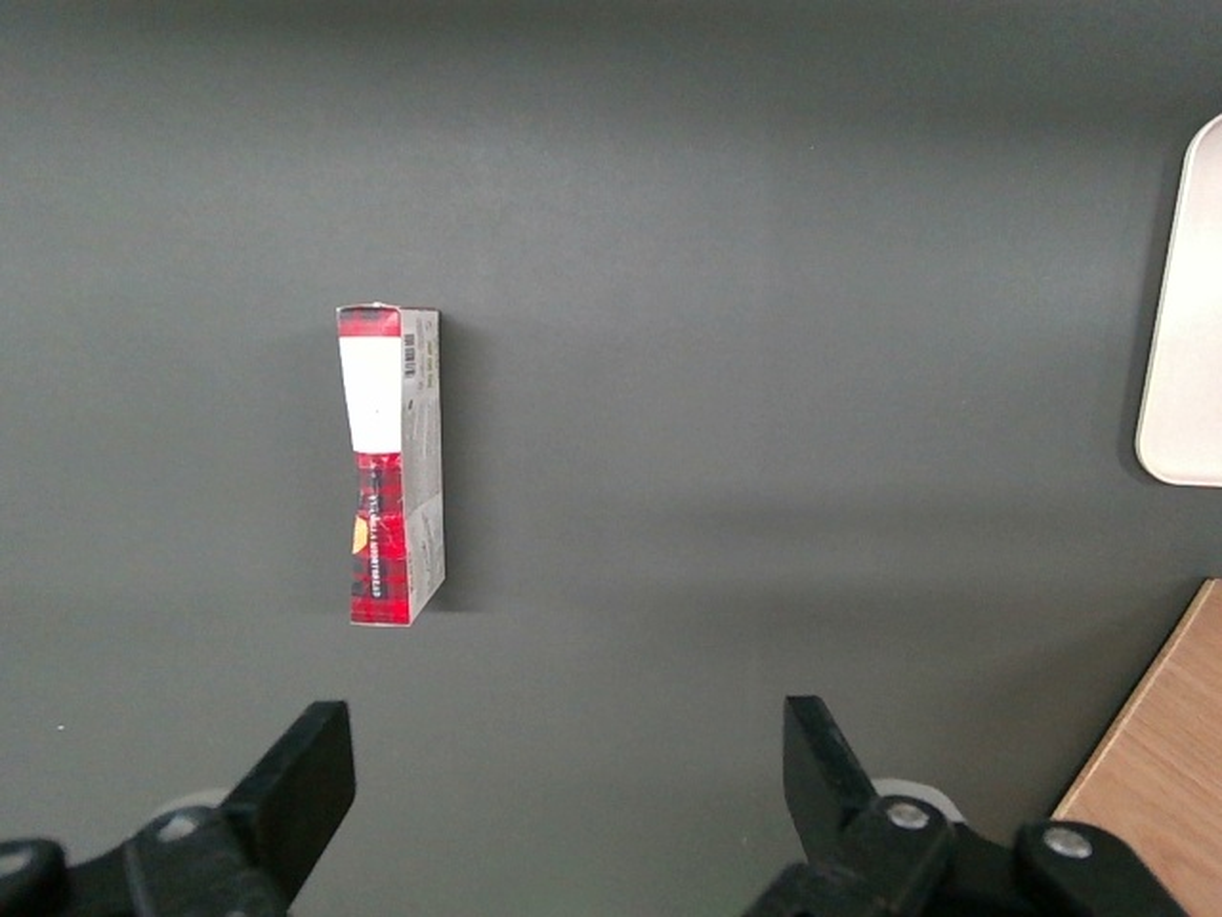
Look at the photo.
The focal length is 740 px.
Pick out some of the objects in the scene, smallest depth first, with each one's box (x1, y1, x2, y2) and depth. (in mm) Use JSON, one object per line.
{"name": "red and white box", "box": [338, 302, 445, 627], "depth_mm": 439}
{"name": "brown wooden board", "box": [1054, 579, 1222, 915], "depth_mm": 518}

